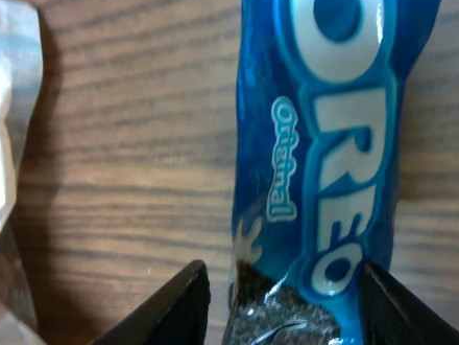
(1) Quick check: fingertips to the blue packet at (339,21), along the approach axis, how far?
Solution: Approximately 0.5 centimeters.
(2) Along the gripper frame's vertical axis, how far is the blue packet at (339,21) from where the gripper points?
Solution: Should be 6.7 centimeters up.
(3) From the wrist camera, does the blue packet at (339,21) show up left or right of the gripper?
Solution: Confirmed: right.
